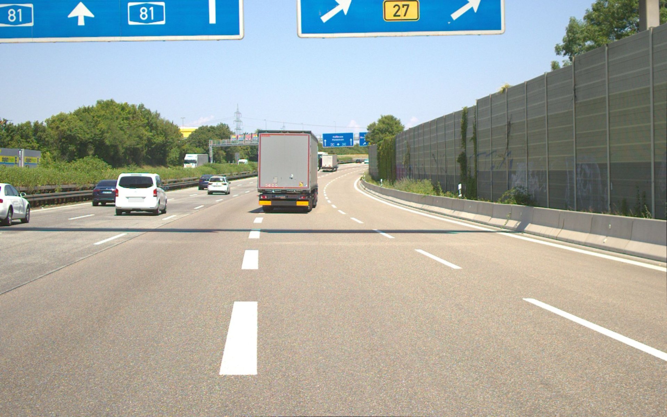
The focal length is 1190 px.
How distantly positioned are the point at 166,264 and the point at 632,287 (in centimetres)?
838

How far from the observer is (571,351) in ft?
36.4

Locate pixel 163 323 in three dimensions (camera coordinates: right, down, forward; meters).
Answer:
(-1.82, 1.29, 12.97)

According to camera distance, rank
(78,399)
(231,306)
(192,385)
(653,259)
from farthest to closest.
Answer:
(653,259) → (231,306) → (192,385) → (78,399)

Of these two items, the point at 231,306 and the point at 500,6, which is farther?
the point at 500,6

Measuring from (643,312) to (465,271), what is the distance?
6466 millimetres

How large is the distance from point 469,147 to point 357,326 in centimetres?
5393

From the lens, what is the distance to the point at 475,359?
10.6 m

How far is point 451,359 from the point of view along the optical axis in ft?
34.3

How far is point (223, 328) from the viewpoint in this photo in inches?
497

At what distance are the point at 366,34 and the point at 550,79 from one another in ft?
43.1

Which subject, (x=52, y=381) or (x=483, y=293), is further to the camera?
(x=483, y=293)

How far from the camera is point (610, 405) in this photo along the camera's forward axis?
8354mm

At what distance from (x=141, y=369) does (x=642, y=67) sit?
86.3ft

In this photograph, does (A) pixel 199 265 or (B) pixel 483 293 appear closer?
(B) pixel 483 293

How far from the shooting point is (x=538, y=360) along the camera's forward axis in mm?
10526

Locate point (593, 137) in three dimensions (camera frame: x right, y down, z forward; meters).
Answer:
(8.55, -2.17, 38.84)

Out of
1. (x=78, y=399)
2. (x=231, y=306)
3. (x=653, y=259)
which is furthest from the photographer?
(x=653, y=259)

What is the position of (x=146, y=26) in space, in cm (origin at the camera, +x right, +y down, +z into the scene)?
(-530, -506, 3407)

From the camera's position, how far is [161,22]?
112ft

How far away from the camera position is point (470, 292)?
17.2m

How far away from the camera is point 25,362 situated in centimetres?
1008

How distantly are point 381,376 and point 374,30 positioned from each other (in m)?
25.6
